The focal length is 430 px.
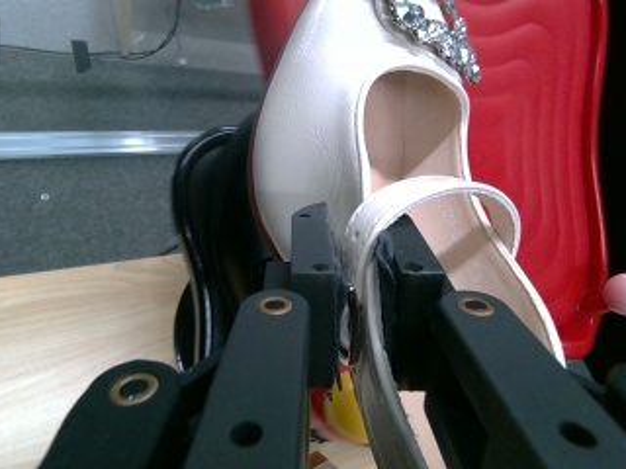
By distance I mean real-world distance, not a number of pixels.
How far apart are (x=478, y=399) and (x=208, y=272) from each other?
1.083ft

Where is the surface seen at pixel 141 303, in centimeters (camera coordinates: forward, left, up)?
(50.1, 20.4, -8.3)

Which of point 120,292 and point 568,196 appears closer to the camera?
point 568,196

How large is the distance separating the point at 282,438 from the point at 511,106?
0.298m

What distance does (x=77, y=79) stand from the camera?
135.5cm

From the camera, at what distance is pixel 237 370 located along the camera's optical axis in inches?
2.37

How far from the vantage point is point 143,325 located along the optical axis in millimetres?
491

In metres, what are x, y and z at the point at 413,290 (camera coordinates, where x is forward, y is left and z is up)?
(0.082, -0.019, -0.011)

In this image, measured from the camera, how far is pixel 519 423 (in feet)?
0.172

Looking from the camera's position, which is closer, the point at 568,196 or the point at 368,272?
the point at 368,272

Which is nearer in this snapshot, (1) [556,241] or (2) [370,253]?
(2) [370,253]

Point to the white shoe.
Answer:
(351, 147)

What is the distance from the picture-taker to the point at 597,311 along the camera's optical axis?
326mm

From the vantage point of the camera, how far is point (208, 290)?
0.371m

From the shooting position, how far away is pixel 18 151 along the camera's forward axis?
116.5 cm

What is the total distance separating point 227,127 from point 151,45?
1424 millimetres

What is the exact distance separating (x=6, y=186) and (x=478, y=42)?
4.099 ft

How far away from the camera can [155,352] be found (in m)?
0.483
